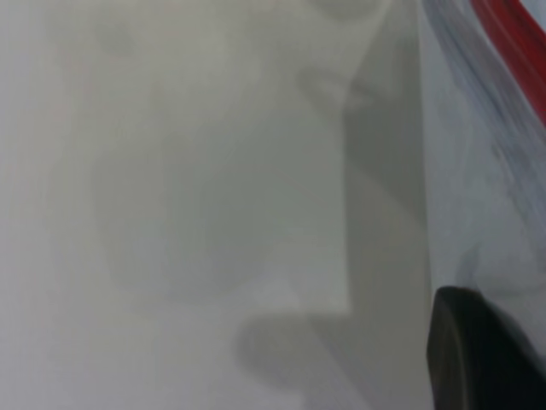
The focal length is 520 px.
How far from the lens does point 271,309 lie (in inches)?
10.52

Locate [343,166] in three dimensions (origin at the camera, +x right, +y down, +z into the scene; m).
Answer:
(0.035, -0.024, 0.283)

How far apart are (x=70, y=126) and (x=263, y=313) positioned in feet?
0.499

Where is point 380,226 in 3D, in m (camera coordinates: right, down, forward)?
(0.053, 0.008, 0.272)

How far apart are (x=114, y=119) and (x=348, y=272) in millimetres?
157

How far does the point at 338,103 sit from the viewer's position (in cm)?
29.2

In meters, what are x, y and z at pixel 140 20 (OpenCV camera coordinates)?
(-0.082, -0.113, 0.311)

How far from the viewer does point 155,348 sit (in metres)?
0.269

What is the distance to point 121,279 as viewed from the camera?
0.277 meters

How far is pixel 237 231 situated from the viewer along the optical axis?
279 millimetres

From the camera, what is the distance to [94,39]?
1.016 feet

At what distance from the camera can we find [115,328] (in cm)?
27.2

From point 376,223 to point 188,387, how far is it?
0.416 ft

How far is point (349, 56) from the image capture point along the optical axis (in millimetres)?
297

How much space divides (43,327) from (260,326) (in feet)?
0.372

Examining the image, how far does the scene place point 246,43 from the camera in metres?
0.304

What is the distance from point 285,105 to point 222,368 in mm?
145

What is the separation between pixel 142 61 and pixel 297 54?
9.0 cm
